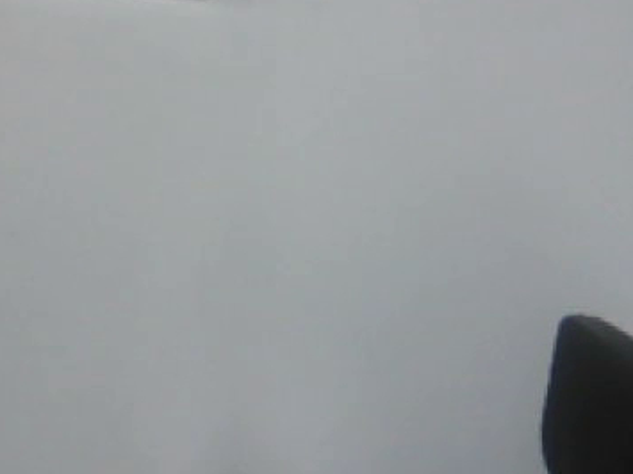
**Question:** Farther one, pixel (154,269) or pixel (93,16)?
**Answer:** pixel (93,16)

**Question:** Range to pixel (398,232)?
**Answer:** 15.0 inches

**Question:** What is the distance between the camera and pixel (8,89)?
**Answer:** 15.2 inches

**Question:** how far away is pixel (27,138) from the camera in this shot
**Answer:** 14.7 inches

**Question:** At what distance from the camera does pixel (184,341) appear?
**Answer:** 13.5 inches

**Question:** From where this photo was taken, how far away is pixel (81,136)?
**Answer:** 14.9 inches

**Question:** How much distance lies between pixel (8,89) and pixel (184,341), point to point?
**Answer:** 5.6 inches

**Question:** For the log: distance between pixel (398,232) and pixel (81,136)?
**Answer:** 5.6 inches

